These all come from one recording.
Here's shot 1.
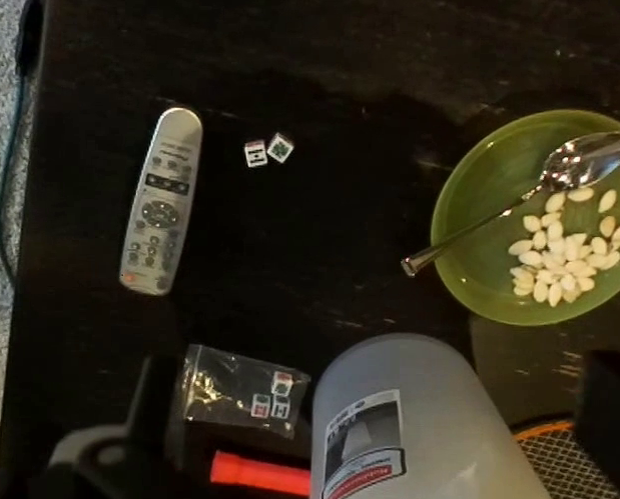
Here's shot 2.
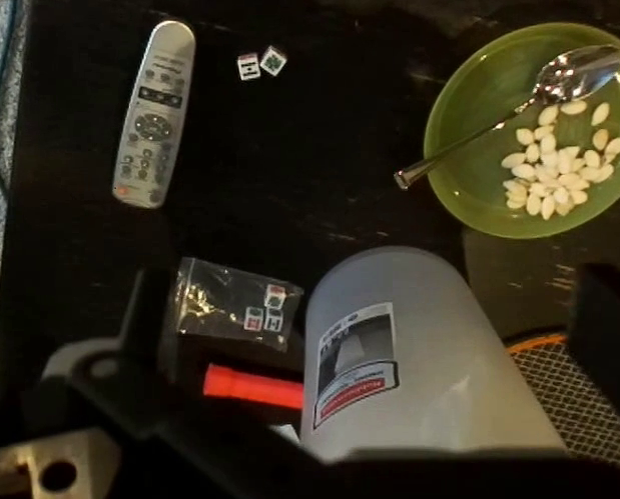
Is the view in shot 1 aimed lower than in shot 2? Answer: No.
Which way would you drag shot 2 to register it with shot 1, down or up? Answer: Down.
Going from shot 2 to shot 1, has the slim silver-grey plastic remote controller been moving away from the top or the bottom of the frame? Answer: The top.
